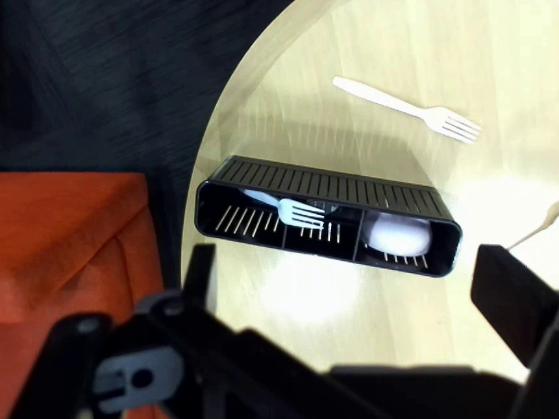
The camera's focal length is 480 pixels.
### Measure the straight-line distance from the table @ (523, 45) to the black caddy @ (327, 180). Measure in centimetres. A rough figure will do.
Approximately 23 cm

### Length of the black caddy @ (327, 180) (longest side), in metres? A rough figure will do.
Approximately 0.26 m

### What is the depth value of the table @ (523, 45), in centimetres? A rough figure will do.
Approximately 47 cm

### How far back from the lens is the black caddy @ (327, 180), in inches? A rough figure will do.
Approximately 20 in

